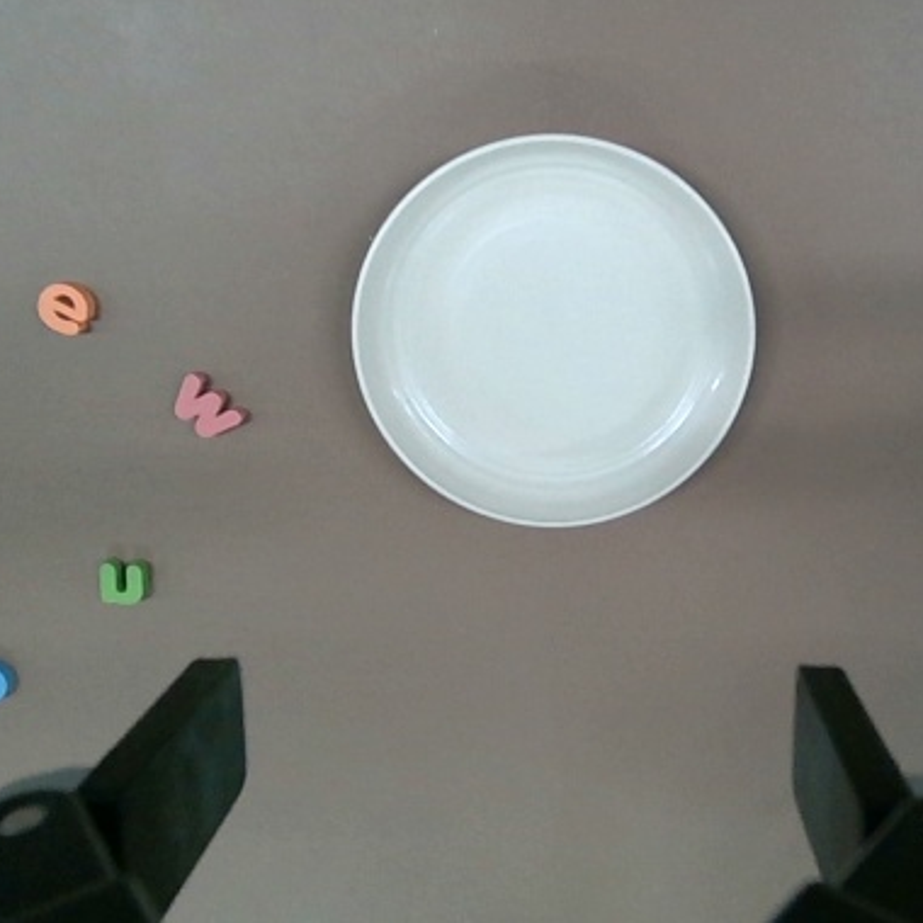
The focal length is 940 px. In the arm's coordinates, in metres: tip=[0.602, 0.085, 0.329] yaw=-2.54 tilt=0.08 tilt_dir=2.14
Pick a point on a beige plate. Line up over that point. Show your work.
Beige plate: pixel (555, 329)
Going straight down, the gripper lands at: (563, 336)
Offset right in the picture: about -0.004 m
Offset up in the picture: about 0.004 m
Picture right, in the arm's axes = (cos(yaw), sin(yaw)) = (cos(-2.54), sin(-2.54)) = (-0.824, -0.566)
Picture up, in the arm's axes = (-sin(yaw), cos(yaw)) = (0.566, -0.824)
Move = offset right * picture right + offset up * picture up = -0.004 * (-0.824, -0.566) + 0.004 * (0.566, -0.824) = (0.006, -0.001) m
Target = tip + move = (0.602, 0.085) + (0.006, -0.001) = (0.608, 0.084) m
Distance to move = sqrt(0.006^2 + (-0.001)^2) = 0.006 m
Already lined up (within 0.02 m)? 0.006 < 0.02, so yes
